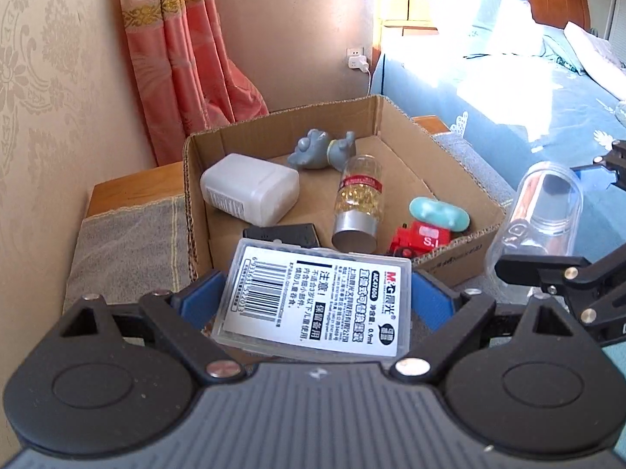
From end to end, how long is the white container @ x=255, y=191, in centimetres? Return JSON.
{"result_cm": 9.7}

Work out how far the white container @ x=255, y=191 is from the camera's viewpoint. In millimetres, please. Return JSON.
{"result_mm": 285}

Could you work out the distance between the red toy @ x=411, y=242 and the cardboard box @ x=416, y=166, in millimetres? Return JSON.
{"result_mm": 131}

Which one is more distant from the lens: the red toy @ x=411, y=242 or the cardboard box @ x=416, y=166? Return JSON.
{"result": "cardboard box"}

